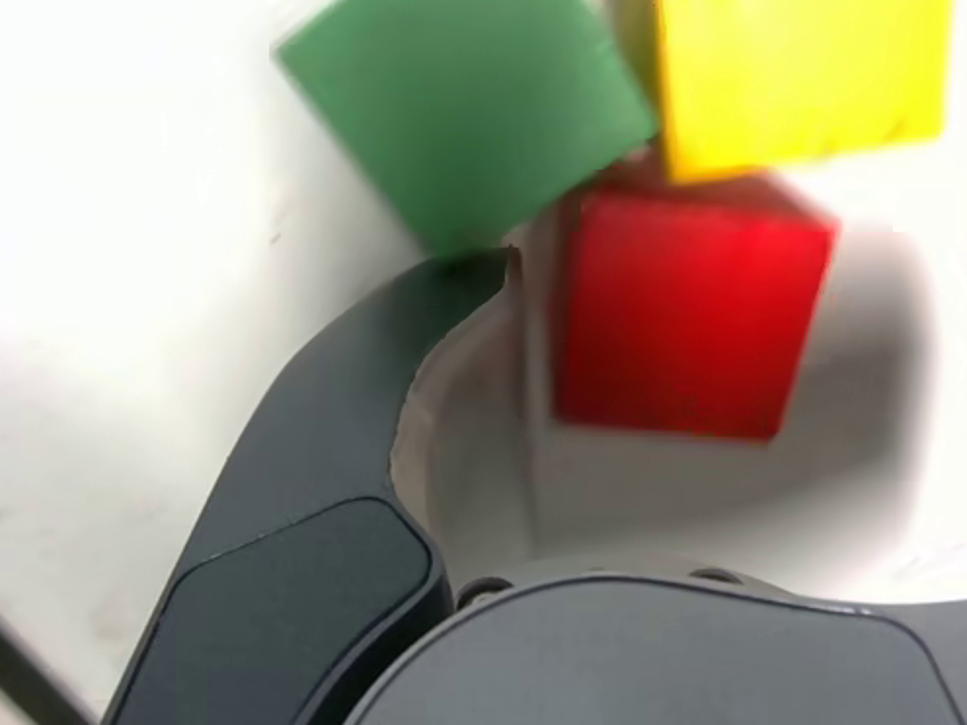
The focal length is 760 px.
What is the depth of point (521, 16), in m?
0.106
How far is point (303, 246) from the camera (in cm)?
15.7
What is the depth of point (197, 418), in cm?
17.3
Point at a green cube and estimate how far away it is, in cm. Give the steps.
Pixel: (472, 82)
Edge pixels: (355, 159), (586, 2)
Size in pixels = sqrt((586 - 355)**2 + (159 - 2)**2) = 279 px
Actual size ~ 4.0 cm
Distance from the camera = focal length * actual size / size in pixels = 760 * 4.0 / 279 = 10.9 cm
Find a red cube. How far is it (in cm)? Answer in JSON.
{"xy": [689, 295], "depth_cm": 12.1}
